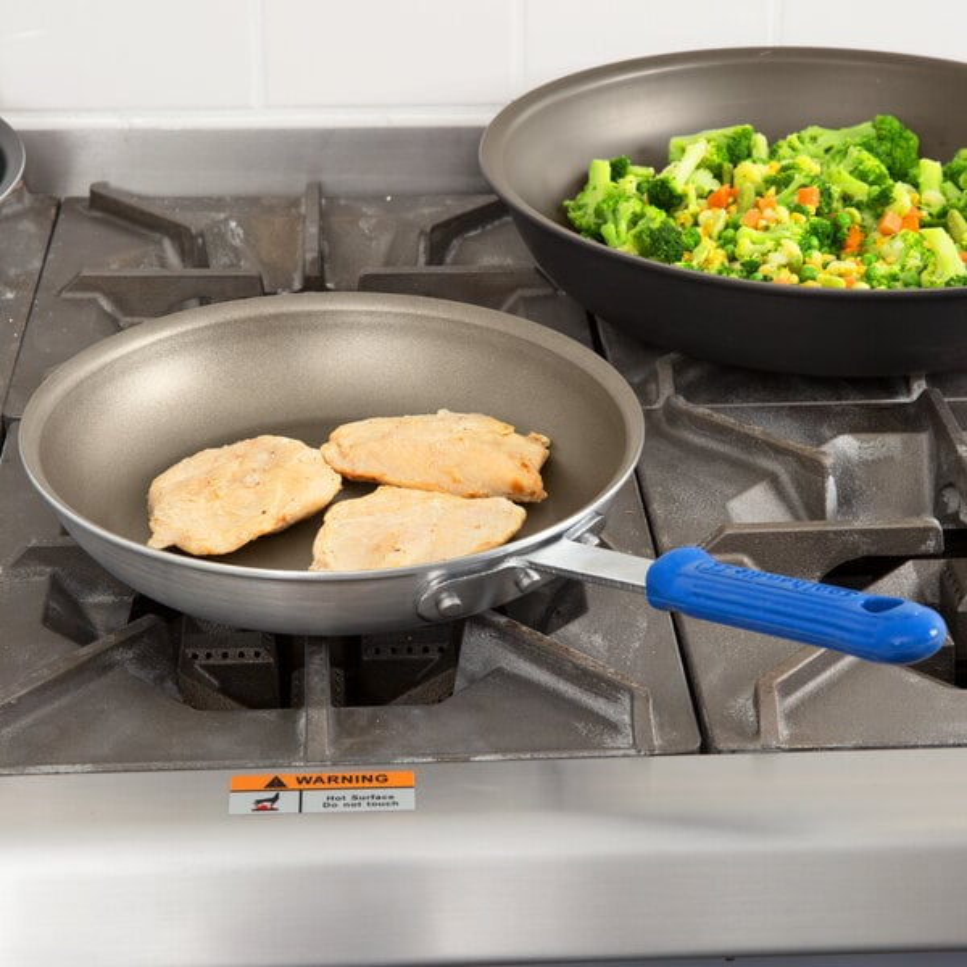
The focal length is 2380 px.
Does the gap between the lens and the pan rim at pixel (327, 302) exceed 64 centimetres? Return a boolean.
true
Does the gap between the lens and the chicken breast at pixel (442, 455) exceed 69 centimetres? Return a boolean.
true
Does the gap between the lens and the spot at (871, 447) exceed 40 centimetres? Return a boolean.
true
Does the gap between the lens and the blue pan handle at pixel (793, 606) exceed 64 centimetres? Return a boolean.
true
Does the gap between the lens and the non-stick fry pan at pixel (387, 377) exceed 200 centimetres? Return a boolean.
false
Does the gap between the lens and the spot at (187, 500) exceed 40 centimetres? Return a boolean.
true
